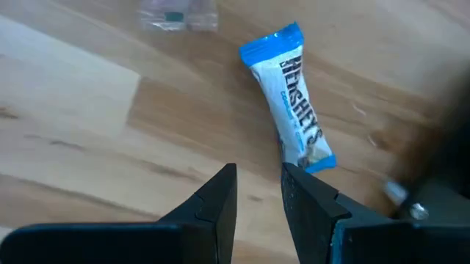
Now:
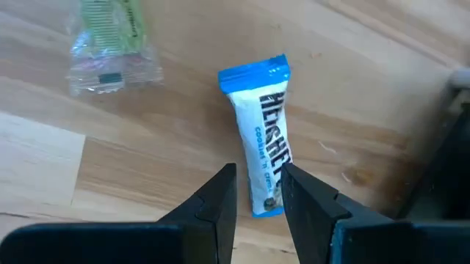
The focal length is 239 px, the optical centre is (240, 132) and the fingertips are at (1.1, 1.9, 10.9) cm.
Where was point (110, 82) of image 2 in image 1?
[174, 21]
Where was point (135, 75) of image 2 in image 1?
[194, 18]
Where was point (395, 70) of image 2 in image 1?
[430, 37]
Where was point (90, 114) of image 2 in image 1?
[147, 54]
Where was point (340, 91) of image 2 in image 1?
[374, 52]
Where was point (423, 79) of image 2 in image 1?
[458, 48]
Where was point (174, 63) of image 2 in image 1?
[229, 10]
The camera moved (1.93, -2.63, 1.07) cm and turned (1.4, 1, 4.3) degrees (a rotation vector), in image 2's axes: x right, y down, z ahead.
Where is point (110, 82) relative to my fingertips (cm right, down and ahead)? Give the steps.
In image 1: (174, 21)
Lens distortion: small
With the camera's turn undone = (174, 21) rotated by (-1.4, -1, -4.3) degrees = (162, 33)
Disparity in x = 162 − 110 = 52 px
Pixels from centre = 162 − 240 = -78 px
Depth = (focal length × move right − pixels from centre × move ahead) / disparity = (239 × 1.93 − (-78) × 1.07) / 52 = (461.27 − (-83.46)) / 52 = 544.73 / 52 = 10.5 cm
Right of the camera = (x − centre x) × depth / focal length = (110 − 240) × 10.5 / 239 = -5.7 cm
Down from the camera = (y − centre y) × depth / focal length = (82 − 132) × 10.5 / 239 = -2.2 cm
From the fingertips = (right, down, depth) − fingertips = (-5.7, -2.2, 10.5) − (1.1, 1.9, 10.9) = (-6.8, -4.1, -0.4) cm
If I closed now, would that point be between the fingertips? no
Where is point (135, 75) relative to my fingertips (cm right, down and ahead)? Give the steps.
In image 1: (194, 18)
Lens distortion: small
With the camera's turn undone = (194, 18) rotated by (-1.4, -1, -4.3) degrees = (182, 29)
Disparity in x = 182 − 135 = 47 px
Pixels from centre = 182 − 240 = -58 px
Depth = (focal length × move right − pixels from centre × move ahead) / disparity = (239 × 1.93 − (-58) × 1.07) / 47 = (461.27 − (-62.06)) / 47 = 523.33 / 47 = 11.1 cm
Right of the camera = (x − centre x) × depth / focal length = (135 − 240) × 11.1 / 239 = -4.9 cm
Down from the camera = (y − centre y) × depth / focal length = (75 − 132) × 11.1 / 239 = -2.6 cm
From the fingertips = (right, down, depth) − fingertips = (-4.9, -2.6, 11.1) − (1.1, 1.9, 10.9) = (-6.0, -4.5, 0.2) cm
If I closed now, would that point be between the fingertips? no
